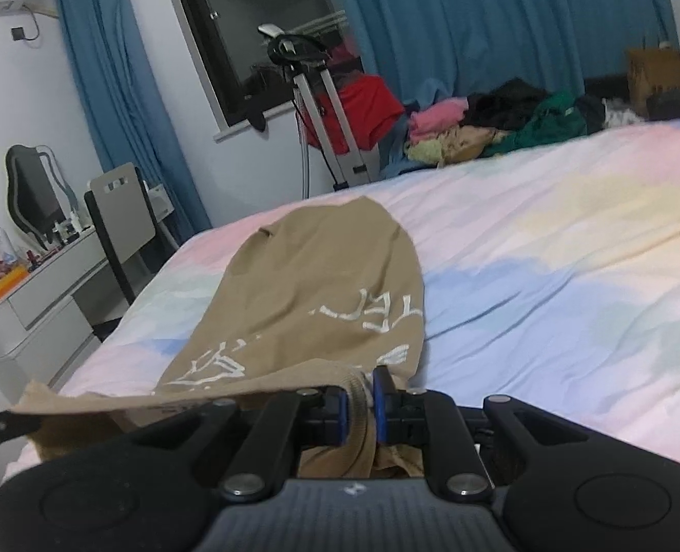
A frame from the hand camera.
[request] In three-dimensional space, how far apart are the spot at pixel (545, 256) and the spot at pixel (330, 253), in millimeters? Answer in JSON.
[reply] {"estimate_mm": 238}
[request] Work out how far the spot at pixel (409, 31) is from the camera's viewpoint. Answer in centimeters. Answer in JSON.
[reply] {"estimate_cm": 132.9}
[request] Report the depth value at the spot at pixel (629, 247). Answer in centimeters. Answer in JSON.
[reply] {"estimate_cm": 30.4}
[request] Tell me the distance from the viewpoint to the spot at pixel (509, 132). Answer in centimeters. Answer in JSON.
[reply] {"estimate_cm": 114.3}
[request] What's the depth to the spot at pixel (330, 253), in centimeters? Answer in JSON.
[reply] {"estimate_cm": 44.1}
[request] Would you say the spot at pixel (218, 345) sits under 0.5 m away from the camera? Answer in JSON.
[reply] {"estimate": true}
